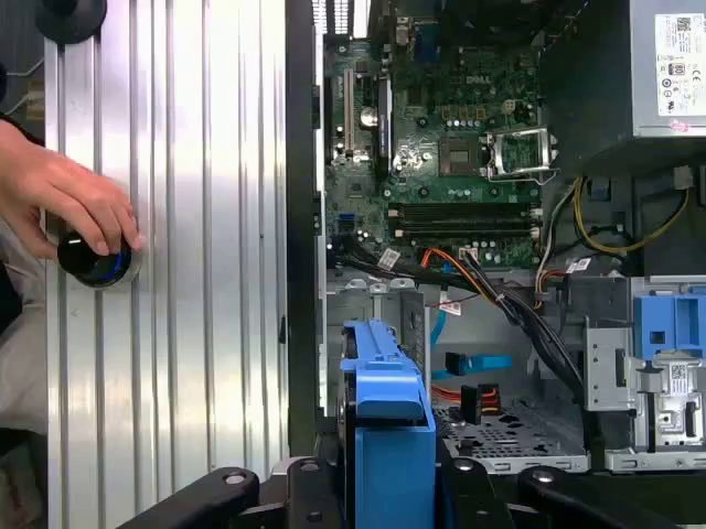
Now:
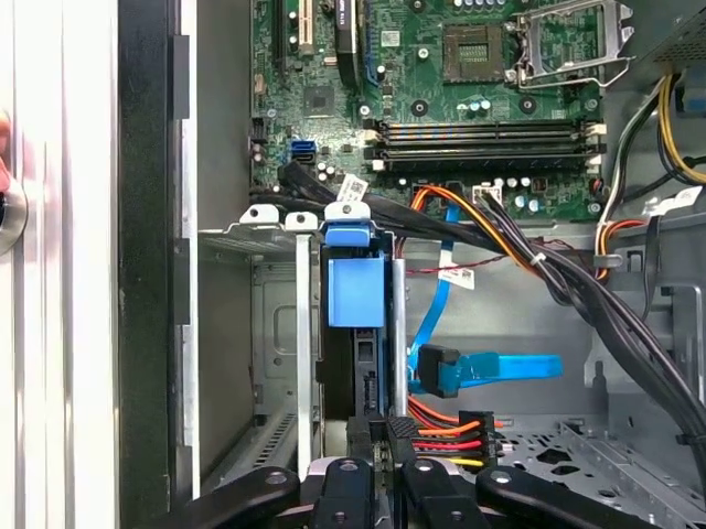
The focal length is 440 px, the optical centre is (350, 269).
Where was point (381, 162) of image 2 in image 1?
[400, 231]
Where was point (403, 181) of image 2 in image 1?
[413, 242]
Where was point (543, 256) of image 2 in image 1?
[502, 295]
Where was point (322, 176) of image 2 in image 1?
[360, 238]
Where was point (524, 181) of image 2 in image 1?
[491, 243]
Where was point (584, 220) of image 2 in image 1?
[529, 267]
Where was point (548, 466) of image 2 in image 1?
[505, 424]
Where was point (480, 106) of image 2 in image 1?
[463, 192]
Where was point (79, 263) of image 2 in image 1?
[180, 294]
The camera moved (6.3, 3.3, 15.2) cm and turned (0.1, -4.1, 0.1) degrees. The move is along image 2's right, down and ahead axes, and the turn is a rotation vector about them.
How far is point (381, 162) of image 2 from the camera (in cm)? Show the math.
Same point in image 1: (400, 231)
Lens distortion: small
Corrected for the turn = (400, 231) rotated by (-0.1, 4.1, -0.1) degrees = (432, 231)
Disparity in y = 231 - 162 = 69 px
Pixels from centre = 231 - 269 = -38 px
Depth = (focal length * move down - pixels from centre * move ahead) / disparity = (440 * 3.3 - (-38) * 15.2) / 69 = (1452 - (-577.6)) / 69 = 2029.6 / 69 = 29.4 cm
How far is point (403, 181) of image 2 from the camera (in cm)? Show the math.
Same point in image 1: (413, 242)
Lens distortion: small
Corrected for the turn = (413, 242) rotated by (-0.1, 4.1, -0.1) degrees = (445, 242)
Disparity in y = 242 - 181 = 61 px
Pixels from centre = 242 - 269 = -27 px
Depth = (focal length * move down - pixels from centre * move ahead) / disparity = (440 * 3.3 - (-27) * 15.2) / 61 = (1452 - (-410.4)) / 61 = 1862.4 / 61 = 30.5 cm
